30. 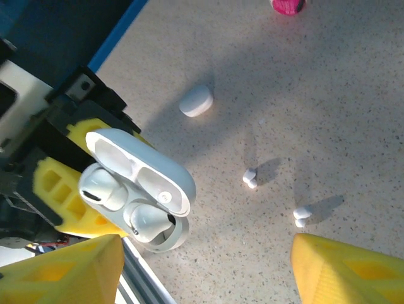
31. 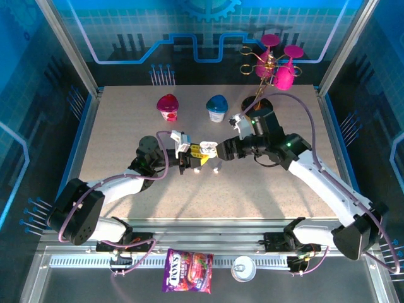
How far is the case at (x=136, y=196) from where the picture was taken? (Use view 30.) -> 11.7 centimeters
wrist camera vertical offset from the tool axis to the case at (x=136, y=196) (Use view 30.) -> up by 0.3 centimeters
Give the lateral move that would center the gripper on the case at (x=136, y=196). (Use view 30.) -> left by 3.3 centimeters
